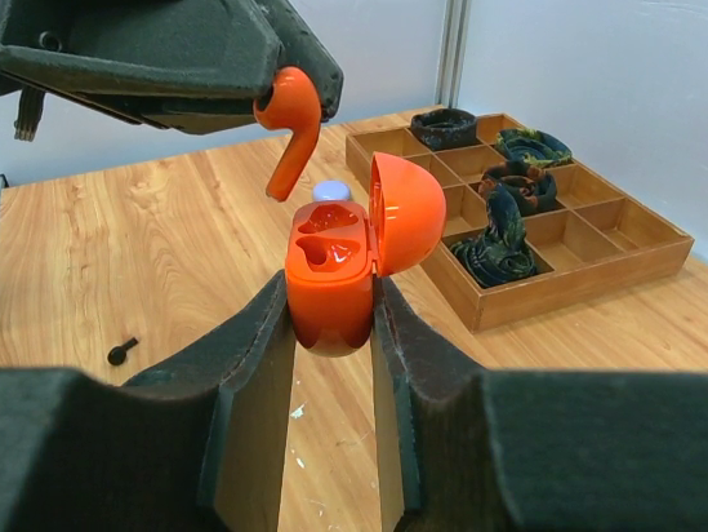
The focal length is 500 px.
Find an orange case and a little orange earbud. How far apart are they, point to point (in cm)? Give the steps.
Orange case: at (338, 244), depth: about 12.3 cm
Little orange earbud: at (292, 109), depth: about 11.2 cm
Offset in the image plane: about 3.2 cm
Depth offset = 12.3 - 11.2 = 1.1 cm
Distance = sqrt(offset in the image plane^2 + depth offset^2) = sqrt(3.2^2 + 1.1^2) = 3.4 cm
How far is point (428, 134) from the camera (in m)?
0.669
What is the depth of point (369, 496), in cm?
34.1
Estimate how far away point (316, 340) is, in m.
0.118
